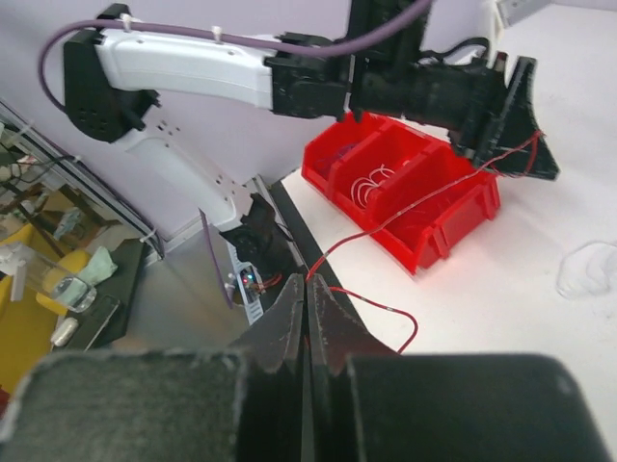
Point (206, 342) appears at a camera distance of 65.6 cm.
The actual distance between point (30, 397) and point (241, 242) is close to 55.5 cm.
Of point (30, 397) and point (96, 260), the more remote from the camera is point (96, 260).
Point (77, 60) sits 36.6 cm from the camera.
